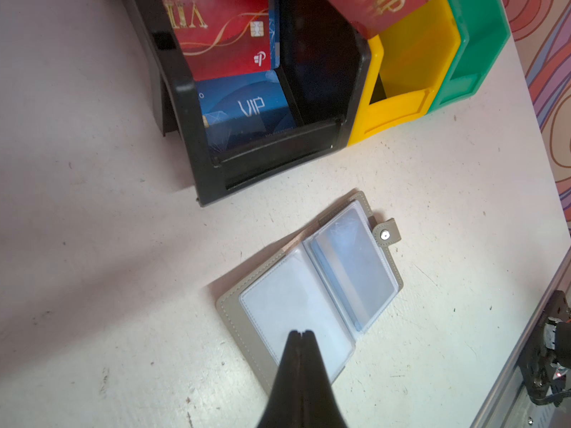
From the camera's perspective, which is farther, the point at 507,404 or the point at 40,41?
the point at 507,404

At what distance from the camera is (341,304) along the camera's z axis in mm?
200

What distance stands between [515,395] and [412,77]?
0.42m

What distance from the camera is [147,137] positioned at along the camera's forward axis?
0.518 ft

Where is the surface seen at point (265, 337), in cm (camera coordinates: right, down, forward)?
(-1.3, 7.9, 16.5)

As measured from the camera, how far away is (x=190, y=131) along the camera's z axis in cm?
10.9

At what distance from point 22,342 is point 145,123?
0.406ft

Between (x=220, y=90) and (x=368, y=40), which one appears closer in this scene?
(x=368, y=40)

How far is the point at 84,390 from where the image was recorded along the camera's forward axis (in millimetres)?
133

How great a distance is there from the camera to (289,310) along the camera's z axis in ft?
0.57

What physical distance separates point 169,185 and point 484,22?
385 mm

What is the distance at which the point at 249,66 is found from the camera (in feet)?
0.60

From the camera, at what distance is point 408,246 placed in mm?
254

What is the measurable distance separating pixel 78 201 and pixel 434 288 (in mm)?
325

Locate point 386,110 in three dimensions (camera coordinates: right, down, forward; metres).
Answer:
(0.088, -0.085, 0.202)

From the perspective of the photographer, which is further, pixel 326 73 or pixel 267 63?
pixel 267 63

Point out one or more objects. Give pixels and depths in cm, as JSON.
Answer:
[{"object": "open card holder", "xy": [355, 267], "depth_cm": 20.3}]

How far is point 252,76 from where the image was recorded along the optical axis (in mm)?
187
